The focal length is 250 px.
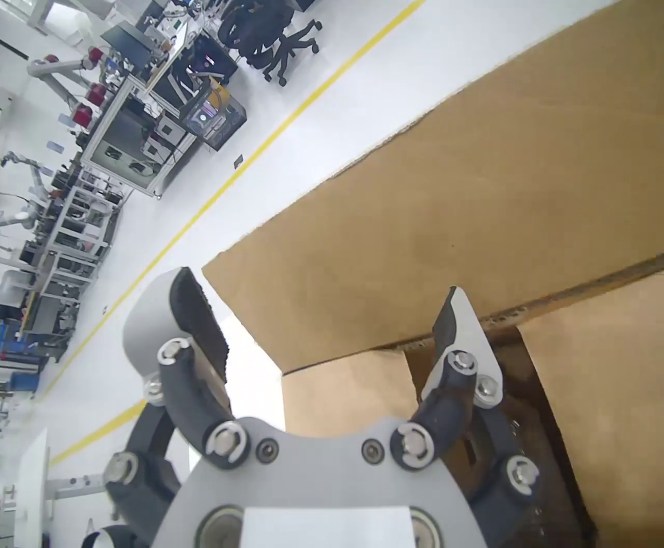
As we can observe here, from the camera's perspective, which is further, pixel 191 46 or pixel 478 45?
pixel 191 46

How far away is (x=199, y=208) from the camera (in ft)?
7.452

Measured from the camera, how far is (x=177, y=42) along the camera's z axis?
2.223 m

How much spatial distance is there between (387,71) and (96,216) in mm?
4632

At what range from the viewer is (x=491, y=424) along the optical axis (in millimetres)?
74

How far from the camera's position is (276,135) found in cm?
189.9

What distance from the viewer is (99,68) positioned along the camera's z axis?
7.701ft

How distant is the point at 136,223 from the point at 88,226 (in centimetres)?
107.9

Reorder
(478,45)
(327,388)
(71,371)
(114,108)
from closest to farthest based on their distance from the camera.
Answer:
(327,388)
(478,45)
(114,108)
(71,371)

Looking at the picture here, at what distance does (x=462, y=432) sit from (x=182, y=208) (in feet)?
9.732

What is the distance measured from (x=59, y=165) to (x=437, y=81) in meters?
5.581

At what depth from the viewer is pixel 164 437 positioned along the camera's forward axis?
0.255ft

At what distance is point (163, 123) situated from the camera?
248.6 centimetres

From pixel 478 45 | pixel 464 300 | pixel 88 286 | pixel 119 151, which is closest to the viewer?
pixel 464 300

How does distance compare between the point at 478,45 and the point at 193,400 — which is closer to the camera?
the point at 193,400

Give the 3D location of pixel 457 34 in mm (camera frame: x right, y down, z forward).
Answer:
(700, -1260, 1189)

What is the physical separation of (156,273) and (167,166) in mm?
1303

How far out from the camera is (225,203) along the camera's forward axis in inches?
79.65

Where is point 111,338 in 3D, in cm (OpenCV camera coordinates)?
(-229.8, 67.4, 257.4)

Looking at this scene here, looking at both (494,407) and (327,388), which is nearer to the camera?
(494,407)

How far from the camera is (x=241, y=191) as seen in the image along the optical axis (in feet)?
6.324

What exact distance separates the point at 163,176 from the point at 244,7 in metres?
1.876

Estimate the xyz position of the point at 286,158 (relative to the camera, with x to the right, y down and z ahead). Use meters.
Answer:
(-0.263, -0.820, 1.720)
